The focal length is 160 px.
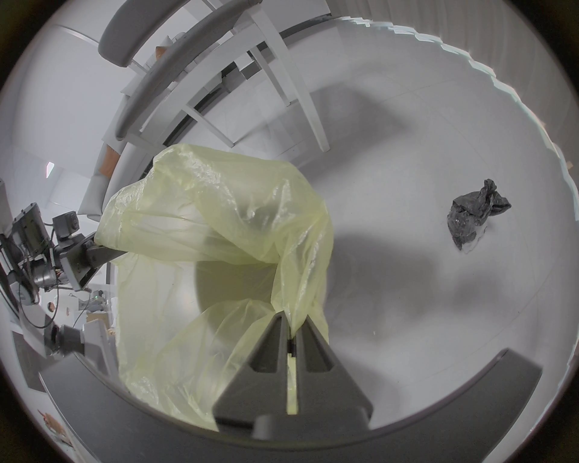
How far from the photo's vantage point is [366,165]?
392 millimetres

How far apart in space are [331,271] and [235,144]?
719 millimetres

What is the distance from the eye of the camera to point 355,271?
0.35 metres

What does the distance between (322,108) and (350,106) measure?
0.11m

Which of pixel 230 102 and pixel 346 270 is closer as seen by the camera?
pixel 346 270

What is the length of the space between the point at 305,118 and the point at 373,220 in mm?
472

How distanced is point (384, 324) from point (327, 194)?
36.3 cm

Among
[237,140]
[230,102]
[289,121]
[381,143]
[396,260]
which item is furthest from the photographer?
[230,102]

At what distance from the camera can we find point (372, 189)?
37.4cm

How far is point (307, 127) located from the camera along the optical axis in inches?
20.21

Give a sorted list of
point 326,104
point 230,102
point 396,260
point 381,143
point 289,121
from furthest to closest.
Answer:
point 230,102 → point 289,121 → point 326,104 → point 381,143 → point 396,260

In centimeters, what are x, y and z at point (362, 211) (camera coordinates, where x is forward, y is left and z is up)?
(37.5, -18.6, 5.2)

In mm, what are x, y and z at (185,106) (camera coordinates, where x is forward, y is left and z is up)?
(430, 402, 485)

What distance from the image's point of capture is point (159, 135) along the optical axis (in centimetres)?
97.3

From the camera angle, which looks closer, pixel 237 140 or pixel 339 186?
pixel 339 186

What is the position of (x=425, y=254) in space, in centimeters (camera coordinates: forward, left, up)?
(28.6, -31.4, -5.2)

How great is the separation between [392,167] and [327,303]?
0.40m

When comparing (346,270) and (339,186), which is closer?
(346,270)

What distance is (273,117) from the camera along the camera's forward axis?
2.012ft

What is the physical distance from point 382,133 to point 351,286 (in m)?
0.46

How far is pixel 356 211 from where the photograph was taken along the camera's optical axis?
0.38m

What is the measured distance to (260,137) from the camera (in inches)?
24.18

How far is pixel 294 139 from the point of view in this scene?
0.53 metres
